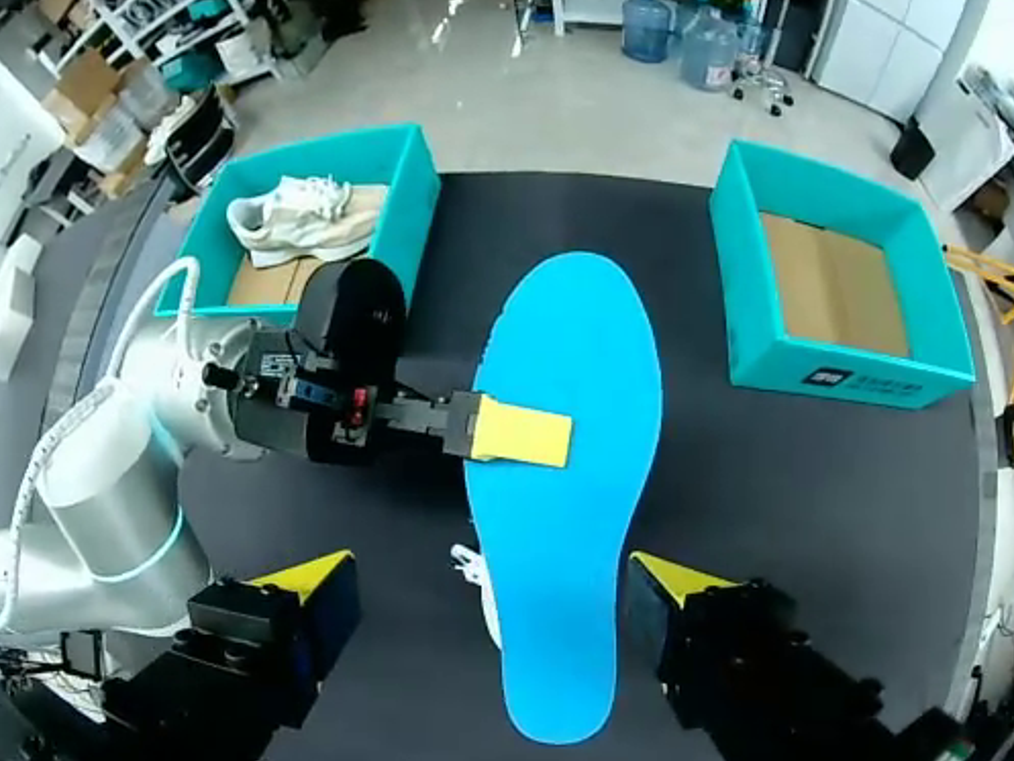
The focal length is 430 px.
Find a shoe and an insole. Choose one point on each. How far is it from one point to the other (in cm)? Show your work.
Shoe: pixel (309, 217), depth ≈ 52.9 cm
Insole: pixel (572, 347), depth ≈ 19.1 cm
Difference in the image plane ≈ 38.2 cm
Depth difference = 52.9 - 19.1 = 33.8 cm
Straight-line distance = √(difference in the image plane² + depth difference²) = √(38.2² + 33.8²) = 51.0 cm
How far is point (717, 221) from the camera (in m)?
0.515
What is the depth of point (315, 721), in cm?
43.0
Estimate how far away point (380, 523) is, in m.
0.493
